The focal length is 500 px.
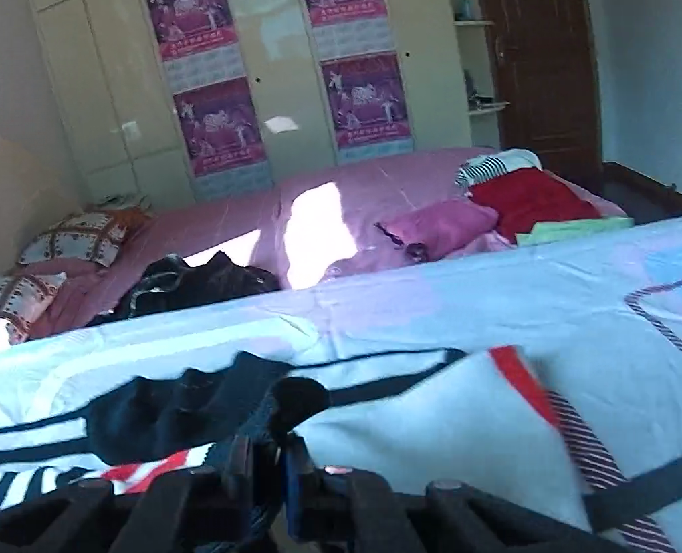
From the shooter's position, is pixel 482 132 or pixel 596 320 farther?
pixel 482 132

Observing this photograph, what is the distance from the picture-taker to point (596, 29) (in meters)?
2.892

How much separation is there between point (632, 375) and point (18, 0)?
2768mm

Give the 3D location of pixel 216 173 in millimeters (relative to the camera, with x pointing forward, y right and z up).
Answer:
(2485, -625, 541)

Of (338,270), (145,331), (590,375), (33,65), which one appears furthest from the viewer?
(33,65)

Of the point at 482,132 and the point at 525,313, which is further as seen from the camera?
the point at 482,132

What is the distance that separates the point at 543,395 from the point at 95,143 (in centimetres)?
258.9

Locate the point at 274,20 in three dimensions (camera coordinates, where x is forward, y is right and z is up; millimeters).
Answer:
(2224, -286, 1275)

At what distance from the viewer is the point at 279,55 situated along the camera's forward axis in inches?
90.54

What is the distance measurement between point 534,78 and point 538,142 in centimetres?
43.6

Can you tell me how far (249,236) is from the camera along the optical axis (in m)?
1.551

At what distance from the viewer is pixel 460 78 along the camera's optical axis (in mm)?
2468

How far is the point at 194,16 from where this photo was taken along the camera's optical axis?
215.1 cm

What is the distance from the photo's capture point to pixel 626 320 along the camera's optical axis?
0.344m

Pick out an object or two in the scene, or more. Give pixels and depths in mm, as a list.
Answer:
- brown door (522, 24): 2793 mm
- black garment (201, 284): 962 mm
- pink cover (348, 191): 1642 mm

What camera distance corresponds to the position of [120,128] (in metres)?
2.314

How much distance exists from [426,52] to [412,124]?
1.311 feet

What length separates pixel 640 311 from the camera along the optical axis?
35.1 centimetres
